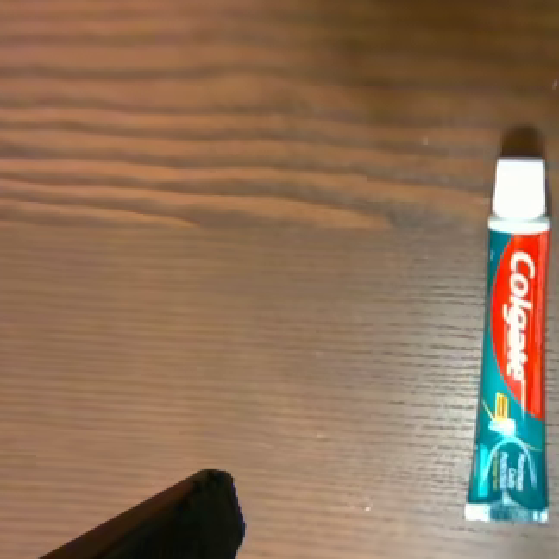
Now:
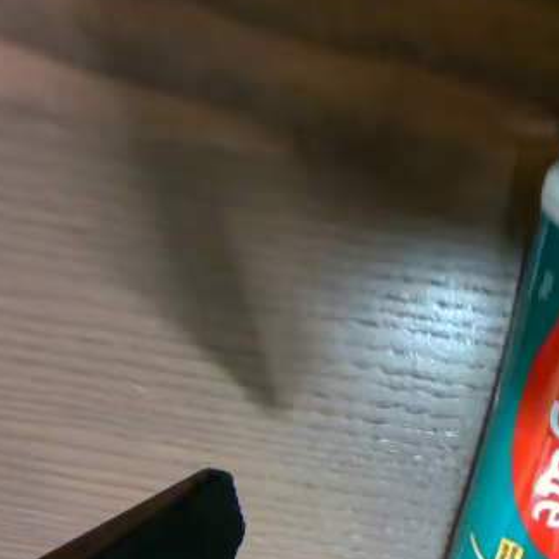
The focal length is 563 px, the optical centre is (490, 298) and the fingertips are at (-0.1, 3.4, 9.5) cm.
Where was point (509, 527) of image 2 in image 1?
[498, 384]
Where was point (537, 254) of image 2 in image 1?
[487, 245]
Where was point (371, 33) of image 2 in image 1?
[420, 176]
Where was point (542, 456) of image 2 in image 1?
[504, 336]
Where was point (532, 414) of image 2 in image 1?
[497, 315]
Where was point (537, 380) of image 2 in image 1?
[496, 297]
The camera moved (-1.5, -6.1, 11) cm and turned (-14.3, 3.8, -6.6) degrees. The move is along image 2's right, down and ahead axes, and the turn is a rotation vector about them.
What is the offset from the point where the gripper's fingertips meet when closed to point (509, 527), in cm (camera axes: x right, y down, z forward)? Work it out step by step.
In image 1: (498, 384)
Lens distortion: small
Corrected for the turn = (498, 384) rotated by (14.3, -3.8, 6.6) degrees = (459, 241)
Disparity in y = 241 - 527 = -286 px
Pixels from centre = 241 - 298 = -57 px
Depth = (focal length × move down - pixels from centre × move ahead) / disparity = (563 × (-6.1) - (-57) × 11) / (-286) = (-3434.3 - (-627)) / (-286) = -2807.3 / (-286) = 9.8 cm
Right of the camera = (x - centre x) × depth / focal length = (509 - 490) × 9.8 / 563 = 0.3 cm
Down from the camera = (y - centre y) × depth / focal length = (527 - 298) × 9.8 / 563 = 4.0 cm
Offset = (right, down, depth) - fingertips = (0.3, 4.0, 9.8) - (-0.1, 3.4, 9.5) = (0.4, 0.6, 0.3) cm
Would closing now pinch that exact spot? yes
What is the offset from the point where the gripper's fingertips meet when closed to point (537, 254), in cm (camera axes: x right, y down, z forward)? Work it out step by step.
In image 1: (487, 245)
Lens distortion: small
Corrected for the turn = (487, 245) rotated by (14.3, -3.8, 6.6) degrees = (463, 94)
Disparity in y = 94 - 254 = -160 px
Pixels from centre = 94 - 298 = -204 px
Depth = (focal length × move down - pixels from centre × move ahead) / disparity = (563 × (-6.1) - (-204) × 11) / (-160) = (-3434.3 - (-2244)) / (-160) = -1190.3 / (-160) = 7.4 cm
Right of the camera = (x - centre x) × depth / focal length = (537 - 490) × 7.4 / 563 = 0.6 cm
Down from the camera = (y - centre y) × depth / focal length = (254 - 298) × 7.4 / 563 = -0.6 cm
Offset = (right, down, depth) - fingertips = (0.6, -0.6, 7.4) - (-0.1, 3.4, 9.5) = (0.7, -4.0, -2.1) cm
Would closing now pinch that exact spot? no
